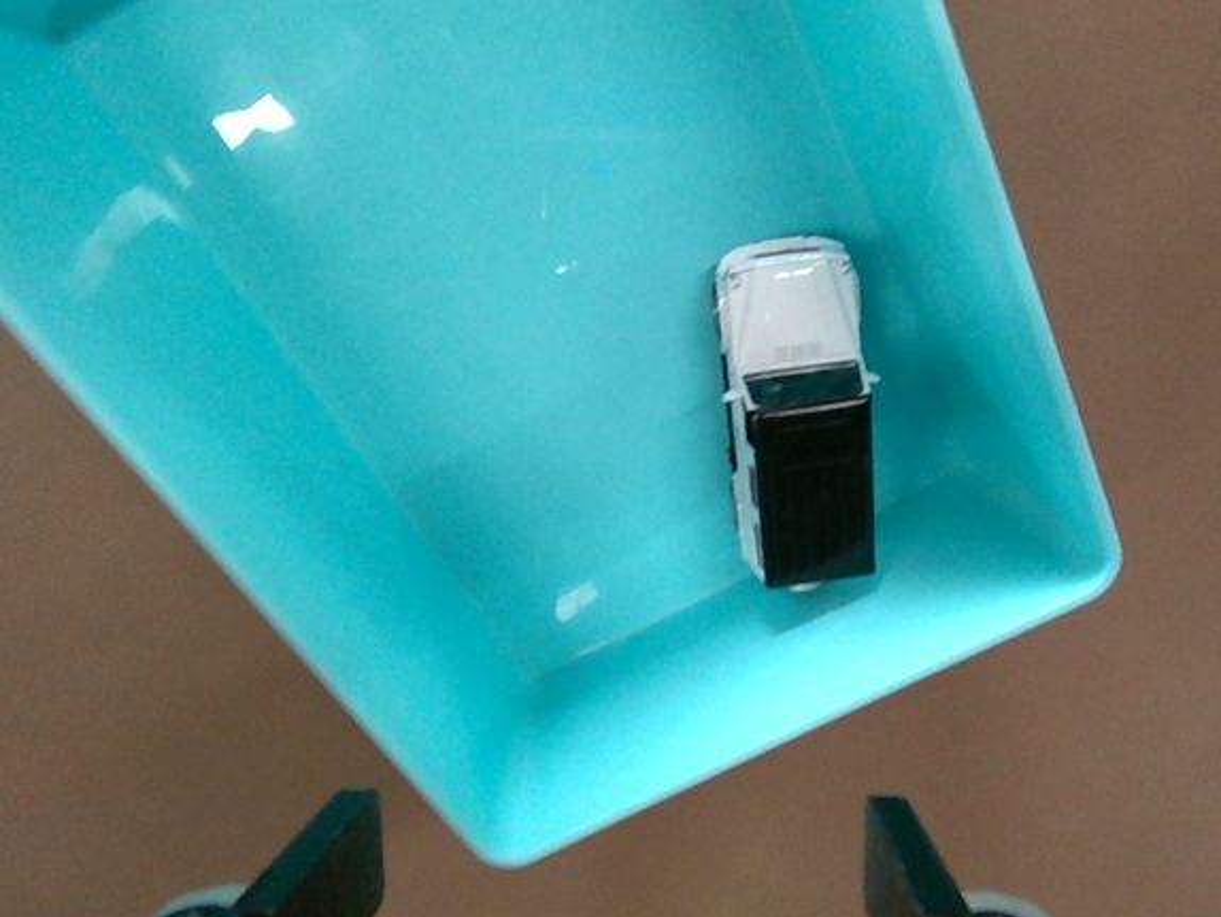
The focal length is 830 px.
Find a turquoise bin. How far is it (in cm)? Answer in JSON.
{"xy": [362, 264], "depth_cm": 30.4}
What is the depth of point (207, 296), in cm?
28.3
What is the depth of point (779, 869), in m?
0.444
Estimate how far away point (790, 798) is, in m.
0.425
